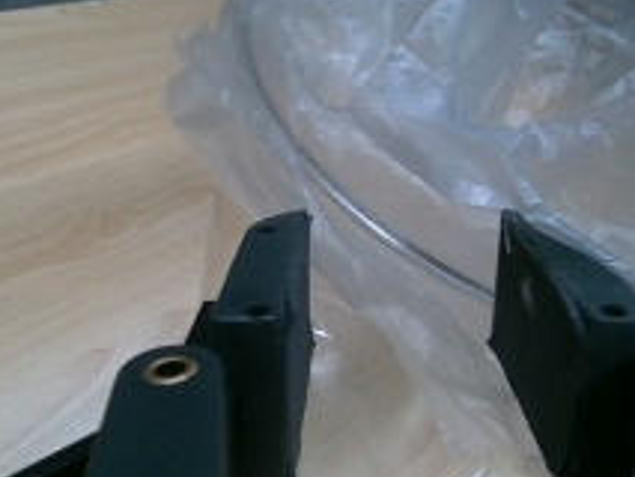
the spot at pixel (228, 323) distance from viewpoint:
7.4 centimeters.
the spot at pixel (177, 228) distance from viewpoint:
31.9 centimeters.
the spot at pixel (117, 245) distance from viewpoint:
30.1 centimeters.
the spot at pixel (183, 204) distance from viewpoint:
33.1 centimeters.
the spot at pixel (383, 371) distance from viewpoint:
29.5 centimeters.
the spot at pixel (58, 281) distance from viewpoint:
27.9 centimeters.
